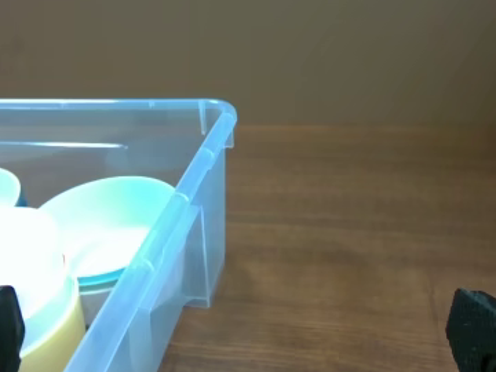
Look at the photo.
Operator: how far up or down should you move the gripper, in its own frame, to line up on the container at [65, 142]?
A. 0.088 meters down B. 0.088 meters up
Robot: A.
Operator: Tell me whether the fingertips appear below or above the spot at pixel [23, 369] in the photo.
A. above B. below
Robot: A.
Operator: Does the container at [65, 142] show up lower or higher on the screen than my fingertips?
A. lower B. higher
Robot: B.
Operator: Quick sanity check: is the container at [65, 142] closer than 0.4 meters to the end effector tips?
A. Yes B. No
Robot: A.
